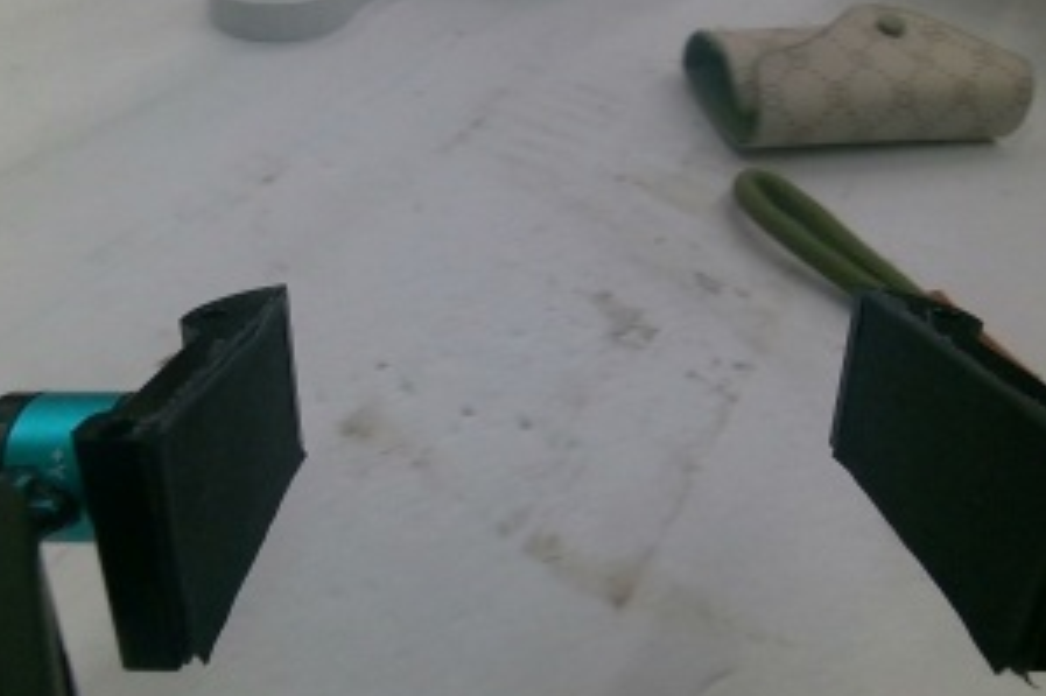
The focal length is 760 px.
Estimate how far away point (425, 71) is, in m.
0.29
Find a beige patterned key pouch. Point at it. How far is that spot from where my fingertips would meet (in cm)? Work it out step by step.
Where the fingertips would meet: at (565, 375), depth ~ 11.4 cm
Beige patterned key pouch: at (879, 78), depth ~ 25.6 cm
Ahead = object depth - fingertip depth = 25.6 - 11.4 = 14.2 cm
Right of the fingertips ~ 11.9 cm
Down from the fingertips ~ -9.1 cm
Total distance = sqrt(ahead**2 + right**2 + down**2) = sqrt(14.2**2 + 11.9**2 + (-9.1)**2) = 20.6 cm
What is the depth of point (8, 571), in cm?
5.7
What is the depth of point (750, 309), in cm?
21.5
